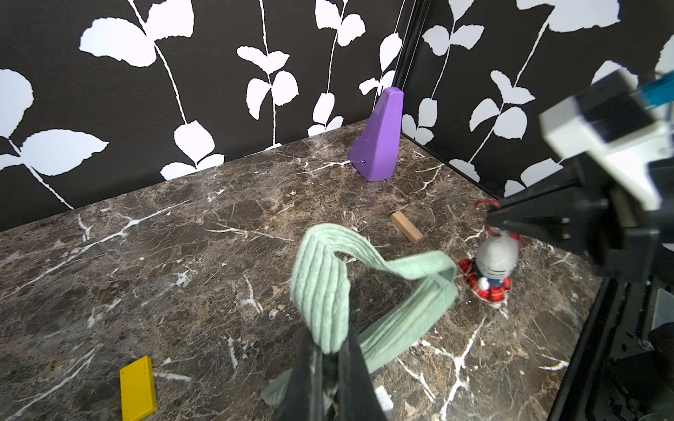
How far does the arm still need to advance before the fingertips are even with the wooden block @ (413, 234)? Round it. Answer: ~0.35m.
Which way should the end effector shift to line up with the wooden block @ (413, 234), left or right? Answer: Right.
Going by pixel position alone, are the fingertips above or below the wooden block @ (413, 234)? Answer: Below.
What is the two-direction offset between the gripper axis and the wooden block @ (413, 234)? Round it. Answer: Right by 0.17m, then down by 0.19m.
